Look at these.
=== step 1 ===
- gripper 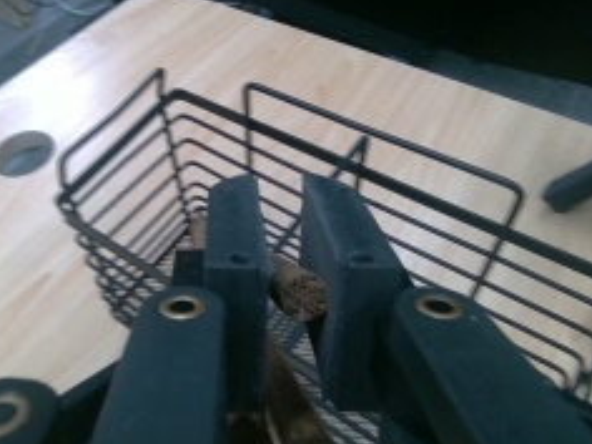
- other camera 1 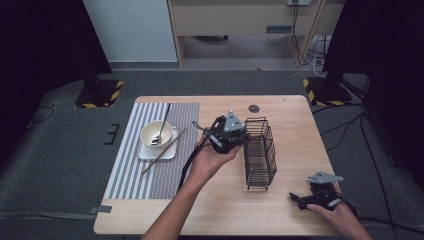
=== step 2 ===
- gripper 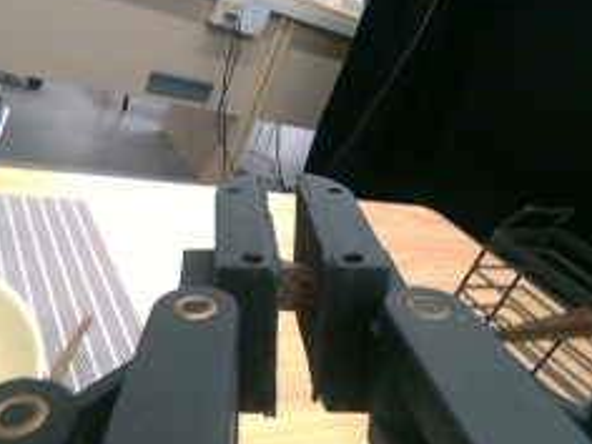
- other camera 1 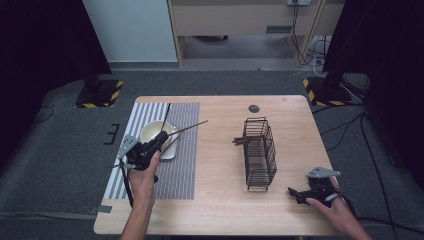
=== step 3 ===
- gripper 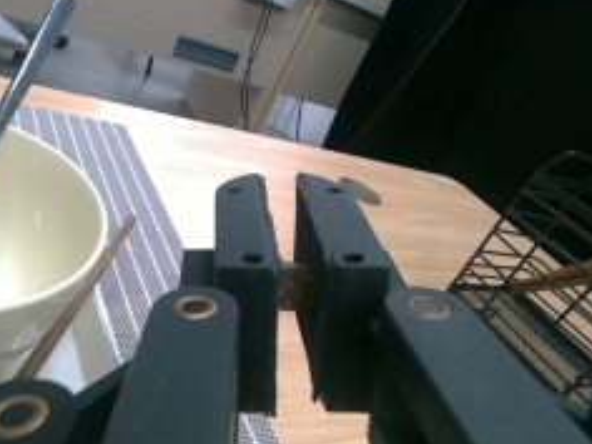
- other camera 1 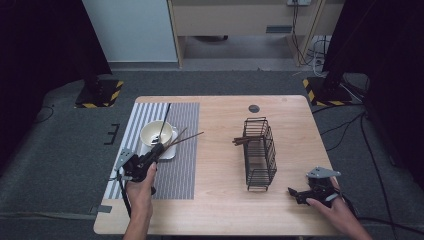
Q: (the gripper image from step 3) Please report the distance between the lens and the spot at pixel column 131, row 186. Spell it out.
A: thirty-six centimetres
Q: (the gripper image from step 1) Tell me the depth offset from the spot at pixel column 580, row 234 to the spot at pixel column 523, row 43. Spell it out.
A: eighty-one centimetres
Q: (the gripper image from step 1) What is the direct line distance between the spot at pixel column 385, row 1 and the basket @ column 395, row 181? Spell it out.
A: one hundred eighteen centimetres
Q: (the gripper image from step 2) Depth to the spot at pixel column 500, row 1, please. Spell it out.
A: one hundred fifty-one centimetres
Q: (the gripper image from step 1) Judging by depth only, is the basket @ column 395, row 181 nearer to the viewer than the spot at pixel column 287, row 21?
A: yes
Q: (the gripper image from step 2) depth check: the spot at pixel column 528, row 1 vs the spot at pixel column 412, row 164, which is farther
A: the spot at pixel column 412, row 164
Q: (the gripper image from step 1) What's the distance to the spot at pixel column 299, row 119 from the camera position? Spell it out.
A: forty-three centimetres
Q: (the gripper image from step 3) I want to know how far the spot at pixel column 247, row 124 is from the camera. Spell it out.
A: one hundred seventy-seven centimetres
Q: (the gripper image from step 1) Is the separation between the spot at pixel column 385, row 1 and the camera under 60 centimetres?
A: no
